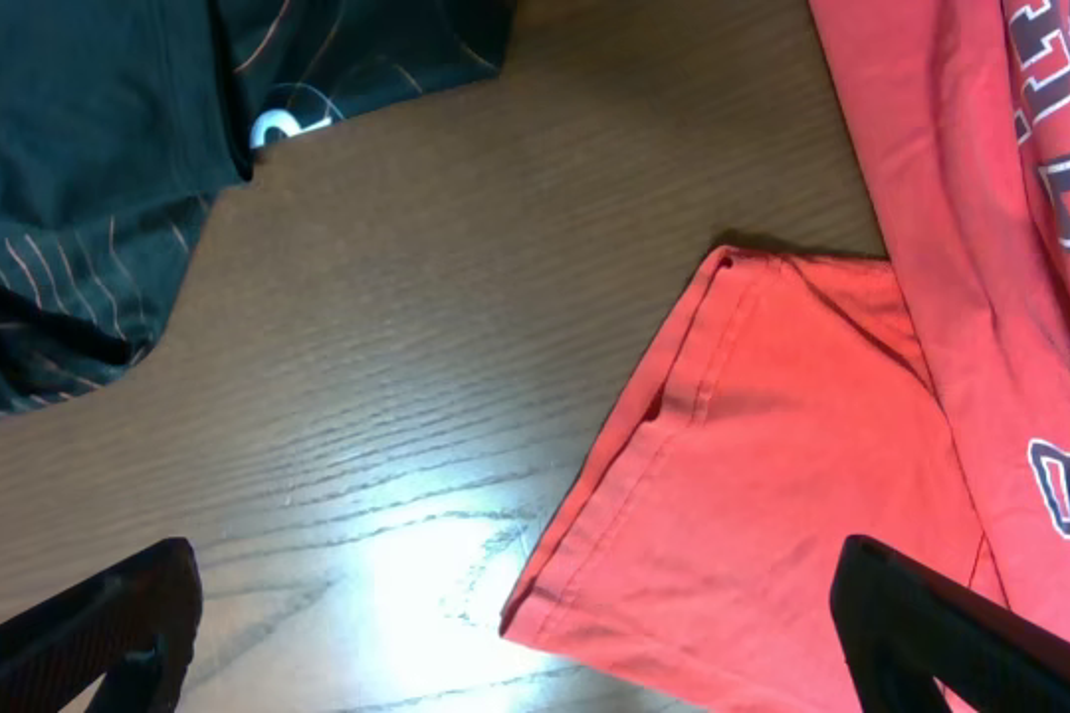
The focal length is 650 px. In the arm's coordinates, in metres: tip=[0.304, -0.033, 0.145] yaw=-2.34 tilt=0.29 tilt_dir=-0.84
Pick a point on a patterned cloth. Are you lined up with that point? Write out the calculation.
Patterned cloth: at (26, 315)
Going straight down, the gripper lands at: (504, 387)
Offset right in the image ≈ -0.181 m
Offset up in the image ≈ 0.028 m
Image right, in the arm's axes = (cos(yaw), sin(yaw)) = (cos(-2.34), sin(-2.34)) = (-0.696, -0.718)
Image up, in the arm's axes = (-sin(yaw), cos(yaw)) = (0.718, -0.696)
Move = offset right × image right + offset up × image up = -0.181 × (-0.696, -0.718) + 0.028 × (0.718, -0.696) = (0.146, 0.110) m
New position = tip + move = (0.304, -0.033) + (0.146, 0.110) = (0.450, 0.077) m
Distance to move = √(0.146² + 0.110²) = 0.183 m
Lined up (within 0.02 m)? 0.183 ≥ 0.02, so no
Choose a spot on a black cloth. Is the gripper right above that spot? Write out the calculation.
Black cloth: at (78, 115)
Going straight down, the gripper lands at: (504, 387)
Offset right in the image ≈ -0.153 m
Offset up in the image ≈ 0.101 m
Image right, in the arm's axes = (cos(yaw), sin(yaw)) = (cos(-2.34), sin(-2.34)) = (-0.696, -0.718)
Image up, in the arm's axes = (-sin(yaw), cos(yaw)) = (0.718, -0.696)
Move = offset right × image right + offset up × image up = -0.153 × (-0.696, -0.718) + 0.101 × (0.718, -0.696) = (0.179, 0.040) m
New position = tip + move = (0.304, -0.033) + (0.179, 0.040) = (0.483, 0.007) m
Distance to move = √(0.179² + 0.040²) = 0.183 m
Lined up (within 0.02 m)? 0.183 ≥ 0.02, so no
